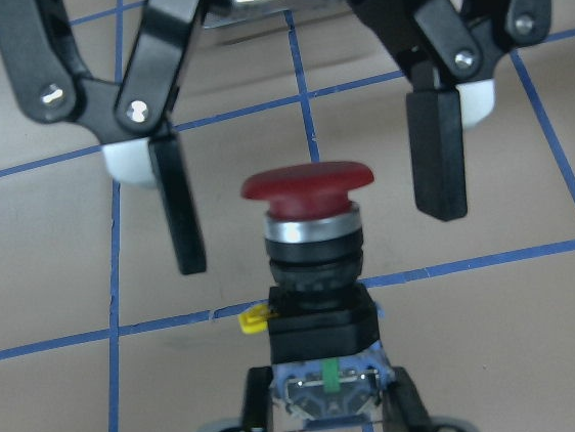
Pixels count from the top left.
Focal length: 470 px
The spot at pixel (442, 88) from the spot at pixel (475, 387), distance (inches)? Approximately 13.8 inches
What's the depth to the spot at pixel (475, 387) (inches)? Approximately 15.9 inches
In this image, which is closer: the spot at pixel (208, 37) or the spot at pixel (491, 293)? The spot at pixel (491, 293)
